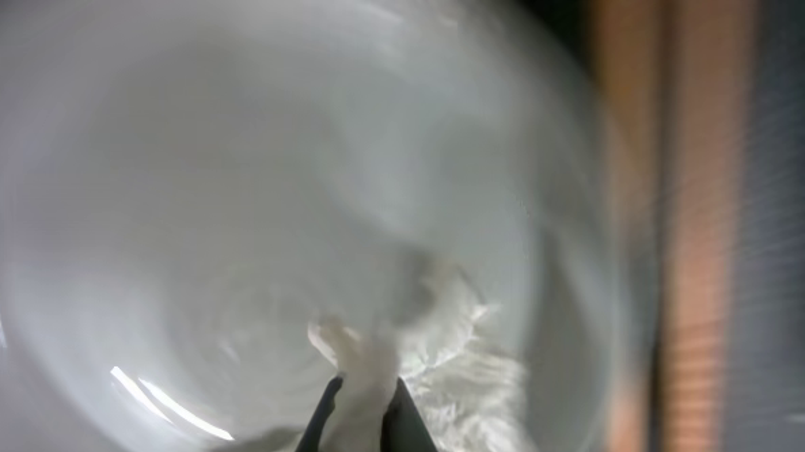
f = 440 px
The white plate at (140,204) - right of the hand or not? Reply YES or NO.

NO

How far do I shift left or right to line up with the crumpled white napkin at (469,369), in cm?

right by 3.0 cm

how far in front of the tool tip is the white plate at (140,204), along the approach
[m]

0.042 m

